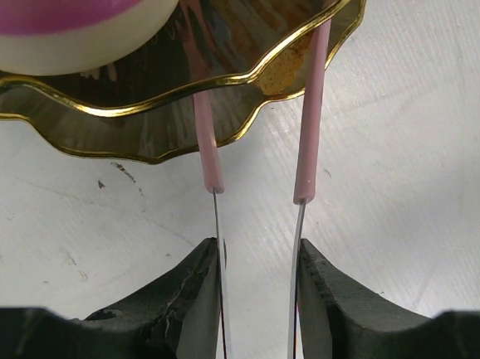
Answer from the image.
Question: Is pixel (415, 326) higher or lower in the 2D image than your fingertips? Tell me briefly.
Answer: In the 2D image, pixel (415, 326) appears lower than the fingertips.

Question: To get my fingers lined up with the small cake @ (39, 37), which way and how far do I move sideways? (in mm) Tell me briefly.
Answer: Looks like 38 millimeters to the left.

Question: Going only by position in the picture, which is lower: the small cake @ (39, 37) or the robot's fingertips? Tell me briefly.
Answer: The robot's fingertips are lower in the picture.

